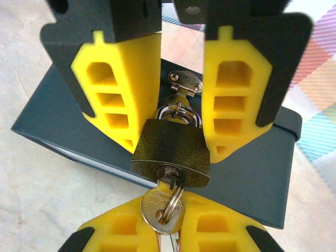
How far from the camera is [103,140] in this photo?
122 mm

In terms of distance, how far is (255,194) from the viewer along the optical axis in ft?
0.405

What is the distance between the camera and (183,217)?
7.6 cm

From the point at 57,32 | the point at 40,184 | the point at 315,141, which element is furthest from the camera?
the point at 315,141

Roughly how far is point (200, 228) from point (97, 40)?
0.066 meters

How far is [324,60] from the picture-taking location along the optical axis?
46.4cm

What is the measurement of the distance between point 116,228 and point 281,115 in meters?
0.126

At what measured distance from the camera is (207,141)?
86 millimetres

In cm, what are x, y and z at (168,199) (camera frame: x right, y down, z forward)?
(0.1, 2.8, 8.0)

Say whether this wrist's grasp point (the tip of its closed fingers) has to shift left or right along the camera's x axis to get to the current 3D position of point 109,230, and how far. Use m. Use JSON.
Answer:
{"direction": "left", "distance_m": 0.020}

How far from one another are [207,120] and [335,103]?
519 mm

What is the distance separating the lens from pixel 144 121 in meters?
0.094

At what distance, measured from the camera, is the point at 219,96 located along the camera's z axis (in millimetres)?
73

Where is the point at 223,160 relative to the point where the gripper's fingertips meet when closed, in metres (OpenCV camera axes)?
(0.034, -0.014, 0.034)

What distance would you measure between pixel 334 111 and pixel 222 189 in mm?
480

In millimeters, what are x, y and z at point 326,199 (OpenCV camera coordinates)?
(332, 150, 422)

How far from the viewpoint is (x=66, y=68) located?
0.070m

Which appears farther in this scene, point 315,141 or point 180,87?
point 315,141

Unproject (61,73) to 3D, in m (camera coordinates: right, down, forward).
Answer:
(-0.037, -0.019, 0.073)

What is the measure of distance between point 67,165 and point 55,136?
0.126 meters

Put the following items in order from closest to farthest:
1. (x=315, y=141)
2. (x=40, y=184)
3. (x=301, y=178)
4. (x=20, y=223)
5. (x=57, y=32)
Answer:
1. (x=57, y=32)
2. (x=20, y=223)
3. (x=40, y=184)
4. (x=301, y=178)
5. (x=315, y=141)

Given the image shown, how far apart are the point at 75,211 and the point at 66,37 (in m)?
0.191

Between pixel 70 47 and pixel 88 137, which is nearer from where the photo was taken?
pixel 70 47

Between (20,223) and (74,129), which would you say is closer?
(74,129)

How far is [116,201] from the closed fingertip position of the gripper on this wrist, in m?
0.155

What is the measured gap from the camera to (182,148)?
8.8cm

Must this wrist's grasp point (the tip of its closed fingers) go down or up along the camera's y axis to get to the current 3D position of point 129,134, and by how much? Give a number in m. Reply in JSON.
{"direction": "up", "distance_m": 0.031}
